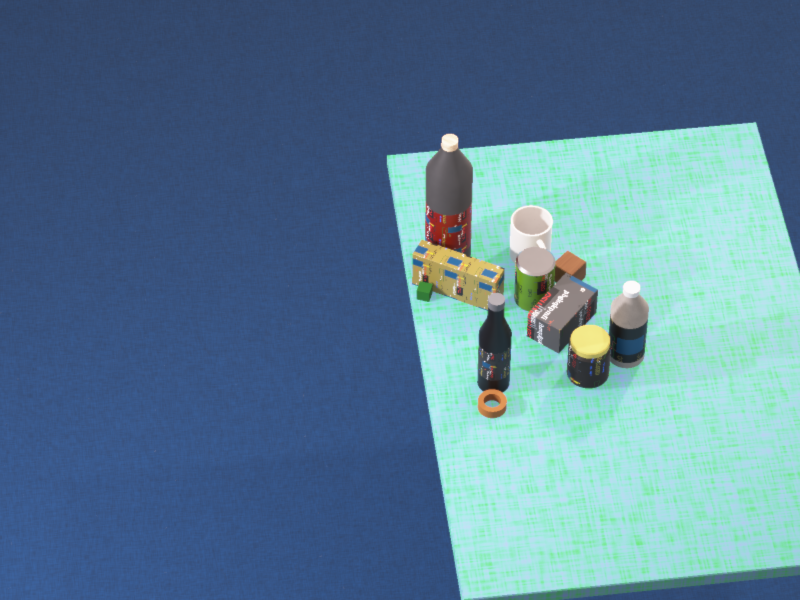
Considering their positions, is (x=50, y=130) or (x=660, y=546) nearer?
(x=660, y=546)

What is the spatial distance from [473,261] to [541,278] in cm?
13.6

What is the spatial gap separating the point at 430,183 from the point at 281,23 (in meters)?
1.837

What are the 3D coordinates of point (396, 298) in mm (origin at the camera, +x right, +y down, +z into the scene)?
(-8, -3, 6563)

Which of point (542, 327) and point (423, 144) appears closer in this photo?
point (542, 327)

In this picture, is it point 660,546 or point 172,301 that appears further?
point 172,301

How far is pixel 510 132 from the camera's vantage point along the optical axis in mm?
6910

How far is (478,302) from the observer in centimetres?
549.6

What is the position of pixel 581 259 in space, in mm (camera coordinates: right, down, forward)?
(343, -77, 5527)

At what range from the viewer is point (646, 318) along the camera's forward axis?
5.330 meters

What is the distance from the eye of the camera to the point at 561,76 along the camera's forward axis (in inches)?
277.00

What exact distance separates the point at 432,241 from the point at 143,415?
3.555ft

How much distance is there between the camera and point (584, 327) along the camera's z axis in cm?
534.3

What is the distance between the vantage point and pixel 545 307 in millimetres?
5420

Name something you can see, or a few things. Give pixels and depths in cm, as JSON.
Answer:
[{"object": "jar", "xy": [589, 356], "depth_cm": 530.6}, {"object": "block", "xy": [570, 266], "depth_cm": 551.5}]

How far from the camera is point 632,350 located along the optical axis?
5373mm

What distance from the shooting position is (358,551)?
6097mm

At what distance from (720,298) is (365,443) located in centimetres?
106.9
